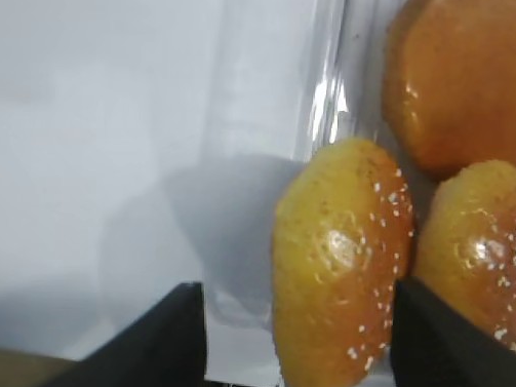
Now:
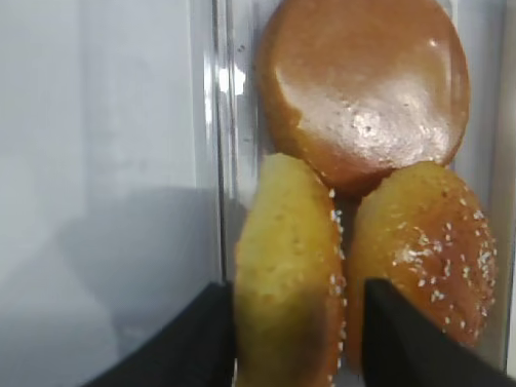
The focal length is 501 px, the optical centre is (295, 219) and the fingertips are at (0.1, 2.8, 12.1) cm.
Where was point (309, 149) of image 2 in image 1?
[413, 129]
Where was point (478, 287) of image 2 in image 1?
out of view
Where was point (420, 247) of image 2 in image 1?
[492, 233]
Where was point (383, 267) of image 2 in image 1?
[455, 246]
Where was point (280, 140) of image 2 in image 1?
[391, 113]
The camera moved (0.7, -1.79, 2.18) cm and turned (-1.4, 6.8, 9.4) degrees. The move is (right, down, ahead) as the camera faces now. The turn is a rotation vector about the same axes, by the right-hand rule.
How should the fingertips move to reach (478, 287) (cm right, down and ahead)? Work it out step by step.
Same point in image 1: out of view, so can't triangulate
Depth by eye ≈ 18.2 cm
Right of the camera = (x − centre x) × depth / focal length = (478 − 295) × 18.2 / 501 = 6.6 cm
Down from the camera = (y − centre y) × depth / focal length = (287 − 219) × 18.2 / 501 = 2.5 cm
Offset = (right, down, depth) − fingertips = (6.6, 2.5, 18.2) − (0.1, 2.8, 12.1) = (6.5, -0.3, 6.1) cm
Between the fingers? no
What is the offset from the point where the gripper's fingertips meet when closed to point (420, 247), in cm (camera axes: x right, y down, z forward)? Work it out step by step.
Same point in image 1: (492, 233)
Lens distortion: small
Corrected for the turn = (492, 233) rotated by (1.4, -6.8, -9.4) degrees = (425, 194)
Shift in y = 194 − 247 = -53 px
Pixels from centre = 194 − 219 = -25 px
Depth = (focal length × move down − pixels from centre × move ahead) / shift = (501 × (-1.79) − (-25) × 2.18) / (-53) = (-896.79 − (-54.5)) / (-53) = -842.29 / (-53) = 15.9 cm
Right of the camera = (x − centre x) × depth / focal length = (420 − 295) × 15.9 / 501 = 4.0 cm
Down from the camera = (y − centre y) × depth / focal length = (247 − 219) × 15.9 / 501 = 0.9 cm
Offset = (right, down, depth) − fingertips = (4.0, 0.9, 15.9) − (0.1, 2.8, 12.1) = (3.9, -1.9, 3.8) cm
Between the fingers? no
